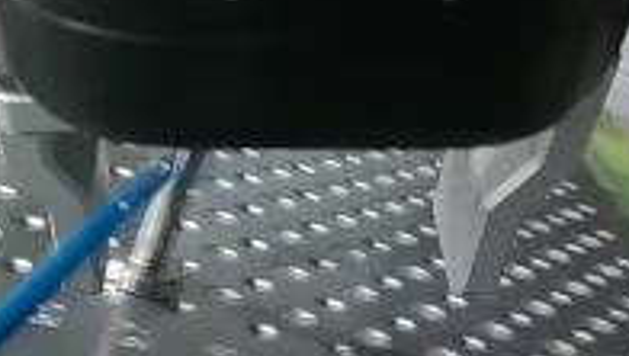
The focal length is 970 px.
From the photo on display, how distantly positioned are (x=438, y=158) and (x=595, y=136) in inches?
5.59

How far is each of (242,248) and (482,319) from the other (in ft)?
0.23

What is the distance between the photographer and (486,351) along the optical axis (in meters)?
0.26

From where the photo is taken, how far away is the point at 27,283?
20.2cm

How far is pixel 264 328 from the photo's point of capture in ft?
0.76

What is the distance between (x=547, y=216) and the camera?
36.7 cm

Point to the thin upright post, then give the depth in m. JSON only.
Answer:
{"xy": [158, 226], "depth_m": 0.221}

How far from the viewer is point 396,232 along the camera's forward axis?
1.007 feet

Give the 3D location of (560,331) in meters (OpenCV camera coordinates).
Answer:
(0.070, 0.044, 0.288)

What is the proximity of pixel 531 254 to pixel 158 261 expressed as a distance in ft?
0.49

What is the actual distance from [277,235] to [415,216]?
0.06 metres

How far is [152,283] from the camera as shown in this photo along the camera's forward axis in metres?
0.23

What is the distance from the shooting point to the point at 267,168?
0.31 m

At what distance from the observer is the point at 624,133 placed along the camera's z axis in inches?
20.29

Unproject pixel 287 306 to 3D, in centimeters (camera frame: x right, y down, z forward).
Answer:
(-0.7, 3.2, 24.3)
